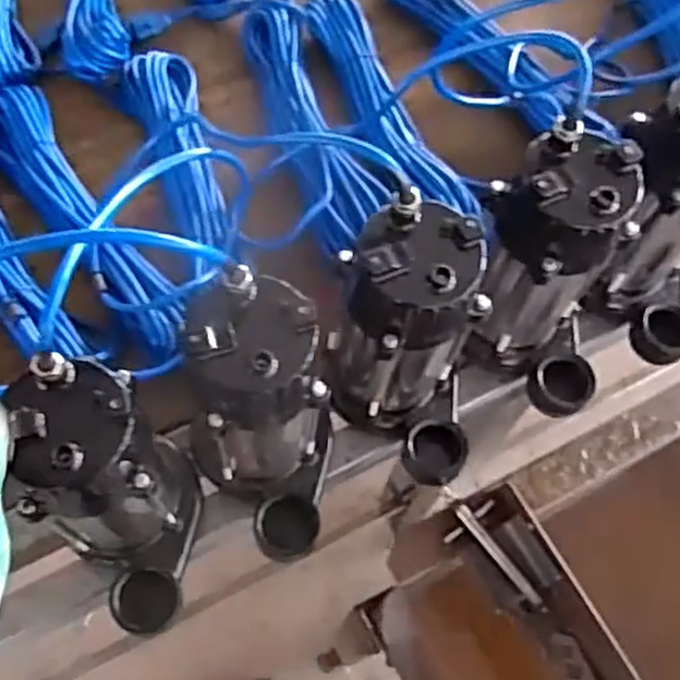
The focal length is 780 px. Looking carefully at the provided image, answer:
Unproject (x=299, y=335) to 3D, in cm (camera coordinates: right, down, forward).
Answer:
(-2.7, -0.3, 50.4)

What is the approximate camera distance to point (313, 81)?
0.859m

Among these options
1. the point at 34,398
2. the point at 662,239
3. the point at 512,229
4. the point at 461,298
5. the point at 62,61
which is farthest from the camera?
the point at 62,61

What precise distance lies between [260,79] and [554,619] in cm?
61.4

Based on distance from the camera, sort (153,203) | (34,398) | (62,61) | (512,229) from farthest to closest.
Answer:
(62,61)
(153,203)
(512,229)
(34,398)

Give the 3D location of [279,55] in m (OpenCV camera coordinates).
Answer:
(-0.067, -0.311, 0.866)

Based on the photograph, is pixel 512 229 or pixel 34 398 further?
pixel 512 229

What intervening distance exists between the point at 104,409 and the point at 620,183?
1.295ft

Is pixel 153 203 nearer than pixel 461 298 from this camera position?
No

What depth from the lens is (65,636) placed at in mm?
1308

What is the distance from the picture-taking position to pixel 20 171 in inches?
31.43

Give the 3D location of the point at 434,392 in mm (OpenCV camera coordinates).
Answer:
(84, 48, 709)

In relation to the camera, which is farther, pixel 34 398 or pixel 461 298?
pixel 461 298

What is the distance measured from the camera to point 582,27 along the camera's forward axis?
0.985m

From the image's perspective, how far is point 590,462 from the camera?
0.728m

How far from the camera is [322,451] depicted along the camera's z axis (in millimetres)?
685

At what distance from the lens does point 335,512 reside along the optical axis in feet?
5.020

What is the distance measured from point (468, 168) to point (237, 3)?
33.1 centimetres

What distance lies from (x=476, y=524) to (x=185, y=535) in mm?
249

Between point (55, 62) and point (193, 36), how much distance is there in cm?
16.1

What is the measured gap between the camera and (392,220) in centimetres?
56.2

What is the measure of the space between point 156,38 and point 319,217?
319 mm

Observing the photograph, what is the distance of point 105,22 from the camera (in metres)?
0.853
